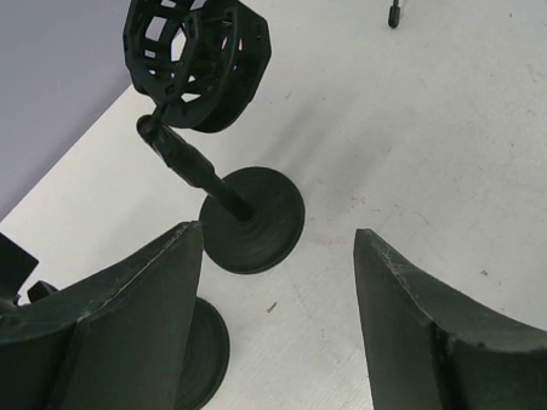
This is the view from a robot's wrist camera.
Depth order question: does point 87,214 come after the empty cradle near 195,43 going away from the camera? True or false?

True

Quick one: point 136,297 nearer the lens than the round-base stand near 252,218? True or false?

True

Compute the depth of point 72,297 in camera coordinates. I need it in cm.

9.0

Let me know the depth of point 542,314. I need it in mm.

361

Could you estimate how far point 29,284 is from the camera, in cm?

55.1

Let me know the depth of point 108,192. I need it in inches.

22.3

